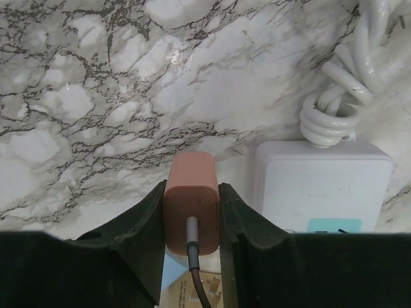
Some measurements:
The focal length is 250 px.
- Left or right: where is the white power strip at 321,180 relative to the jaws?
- Right.
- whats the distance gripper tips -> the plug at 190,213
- Approximately 0.032 meters.
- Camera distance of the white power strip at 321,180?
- Approximately 0.151 meters.
